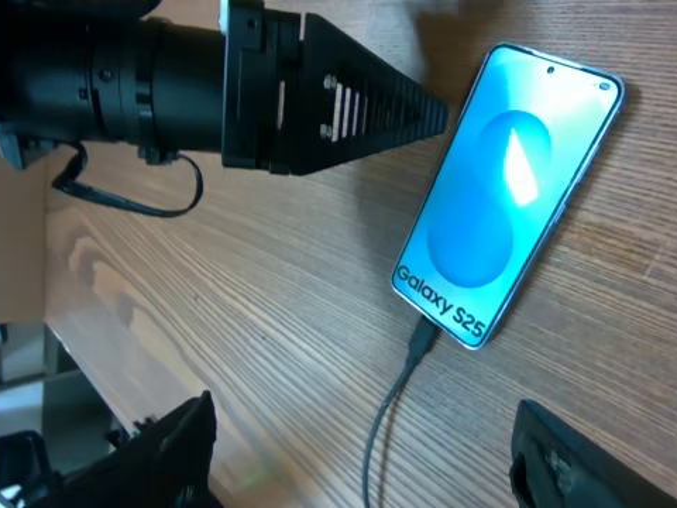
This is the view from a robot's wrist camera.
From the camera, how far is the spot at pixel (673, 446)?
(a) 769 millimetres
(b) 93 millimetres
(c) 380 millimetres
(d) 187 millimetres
(d)
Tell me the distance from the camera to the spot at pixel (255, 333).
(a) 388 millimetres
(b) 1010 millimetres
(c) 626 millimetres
(a)
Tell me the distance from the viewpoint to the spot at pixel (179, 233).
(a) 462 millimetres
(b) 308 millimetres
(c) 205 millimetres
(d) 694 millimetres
(a)
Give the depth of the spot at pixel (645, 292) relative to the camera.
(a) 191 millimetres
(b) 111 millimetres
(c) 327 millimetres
(a)
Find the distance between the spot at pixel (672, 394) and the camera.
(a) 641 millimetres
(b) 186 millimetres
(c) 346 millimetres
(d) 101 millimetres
(b)
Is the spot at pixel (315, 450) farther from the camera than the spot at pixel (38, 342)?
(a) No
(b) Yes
(a)
